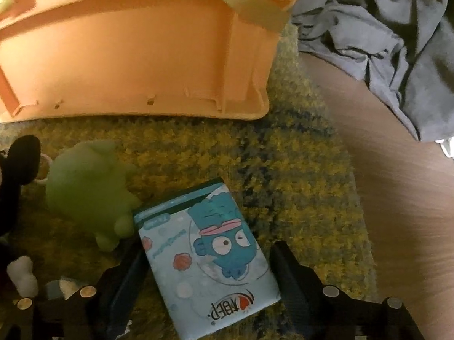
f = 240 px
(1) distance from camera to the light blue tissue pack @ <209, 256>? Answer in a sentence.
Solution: I'd estimate 10.1 centimeters.
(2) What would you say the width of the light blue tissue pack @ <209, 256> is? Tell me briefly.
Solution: About 4.9 centimeters, judging by the image.
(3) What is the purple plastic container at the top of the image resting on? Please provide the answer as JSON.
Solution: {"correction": "The plastic container is orange, not purple.", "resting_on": "a yellow and grey woven textile"}
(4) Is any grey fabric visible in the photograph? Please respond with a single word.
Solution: Yes
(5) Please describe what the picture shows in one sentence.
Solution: A black gripper is positioned around a light blue packet bearing a cartoon character, which lies on a patterned woven textile near a green toy-like object, an orange plastic container and some grey fabric.
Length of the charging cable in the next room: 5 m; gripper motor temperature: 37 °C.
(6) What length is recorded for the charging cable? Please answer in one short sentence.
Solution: The recorded length of the charging cable is 5 m.
